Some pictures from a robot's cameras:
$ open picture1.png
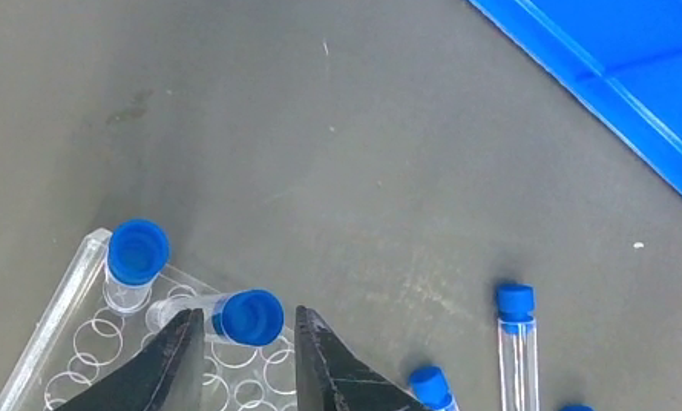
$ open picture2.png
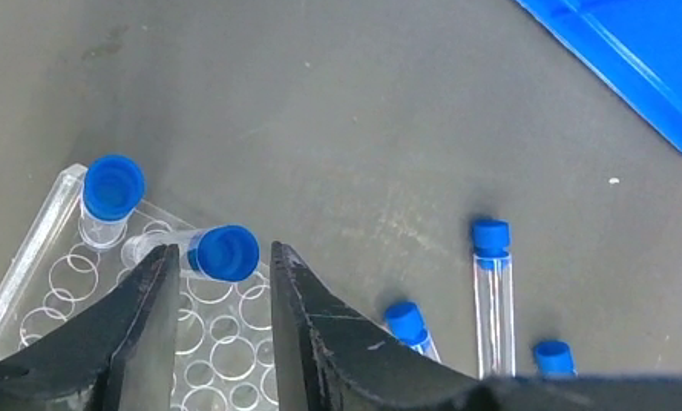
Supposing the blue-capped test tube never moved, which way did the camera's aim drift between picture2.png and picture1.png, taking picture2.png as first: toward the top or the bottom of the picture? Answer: The top.
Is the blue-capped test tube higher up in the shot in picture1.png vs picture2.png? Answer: No.
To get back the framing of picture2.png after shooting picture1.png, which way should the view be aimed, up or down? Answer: Down.
